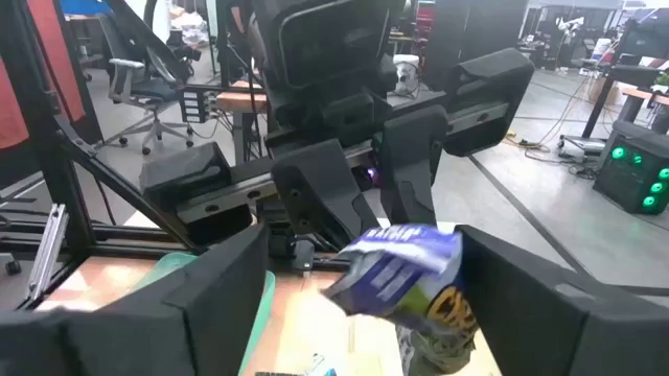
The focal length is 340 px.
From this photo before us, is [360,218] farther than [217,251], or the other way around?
[360,218]

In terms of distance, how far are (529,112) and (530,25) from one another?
1.55 m

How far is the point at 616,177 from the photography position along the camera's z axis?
9.645 ft

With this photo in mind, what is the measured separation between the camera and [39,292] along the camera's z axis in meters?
0.53

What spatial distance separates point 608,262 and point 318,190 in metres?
2.66

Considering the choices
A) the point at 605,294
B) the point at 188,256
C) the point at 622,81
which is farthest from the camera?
the point at 622,81

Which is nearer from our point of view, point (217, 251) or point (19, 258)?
point (217, 251)

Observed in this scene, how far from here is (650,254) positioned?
7.297 ft

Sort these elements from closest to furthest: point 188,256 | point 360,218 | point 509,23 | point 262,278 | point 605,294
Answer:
point 605,294, point 262,278, point 360,218, point 188,256, point 509,23

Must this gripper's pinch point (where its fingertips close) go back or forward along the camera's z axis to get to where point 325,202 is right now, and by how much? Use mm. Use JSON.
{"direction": "forward", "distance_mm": 41}

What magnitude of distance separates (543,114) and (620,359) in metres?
5.81

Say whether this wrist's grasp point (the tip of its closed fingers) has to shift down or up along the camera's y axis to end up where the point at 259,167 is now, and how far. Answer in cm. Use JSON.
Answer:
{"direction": "up", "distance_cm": 2.8}

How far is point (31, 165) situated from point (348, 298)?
343.7cm

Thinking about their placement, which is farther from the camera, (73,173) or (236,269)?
(73,173)

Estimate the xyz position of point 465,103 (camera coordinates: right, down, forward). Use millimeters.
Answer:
(72, -45, 184)

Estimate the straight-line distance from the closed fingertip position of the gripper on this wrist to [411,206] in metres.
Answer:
0.05

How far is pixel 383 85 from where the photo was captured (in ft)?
0.57

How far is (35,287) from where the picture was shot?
52.8 centimetres

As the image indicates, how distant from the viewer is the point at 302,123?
168 mm

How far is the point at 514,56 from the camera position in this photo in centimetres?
17.2

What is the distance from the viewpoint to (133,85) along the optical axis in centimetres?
290.9

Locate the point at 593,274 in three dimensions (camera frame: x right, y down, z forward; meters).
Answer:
(1.552, 0.531, 1.998)

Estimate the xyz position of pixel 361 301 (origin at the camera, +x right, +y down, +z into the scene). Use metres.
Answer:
(0.007, 0.031, 0.089)

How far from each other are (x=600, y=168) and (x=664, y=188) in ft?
1.62

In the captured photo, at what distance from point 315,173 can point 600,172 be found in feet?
12.64

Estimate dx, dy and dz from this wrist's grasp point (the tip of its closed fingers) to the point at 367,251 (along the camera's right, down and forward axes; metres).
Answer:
(-0.002, -0.002, -0.023)

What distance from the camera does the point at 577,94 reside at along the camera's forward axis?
4768 millimetres
